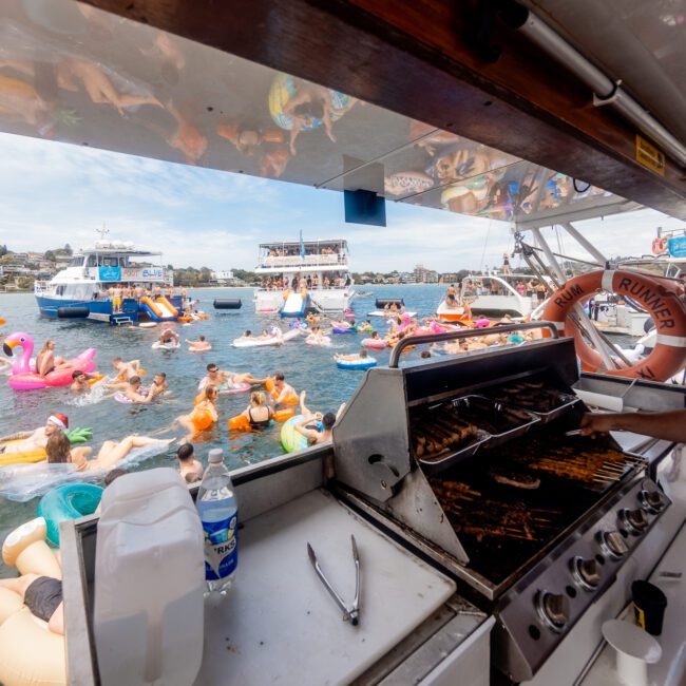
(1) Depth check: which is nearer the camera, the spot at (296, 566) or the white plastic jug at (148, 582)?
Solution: The white plastic jug at (148, 582)
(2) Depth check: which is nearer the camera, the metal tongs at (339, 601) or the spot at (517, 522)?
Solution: The metal tongs at (339, 601)
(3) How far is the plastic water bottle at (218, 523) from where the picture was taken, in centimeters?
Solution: ~71.6 cm
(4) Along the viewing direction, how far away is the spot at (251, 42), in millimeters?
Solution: ~653 mm
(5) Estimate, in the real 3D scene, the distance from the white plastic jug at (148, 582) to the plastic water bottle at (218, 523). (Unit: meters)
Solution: ~0.182 m
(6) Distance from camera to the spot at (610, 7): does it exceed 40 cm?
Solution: Yep
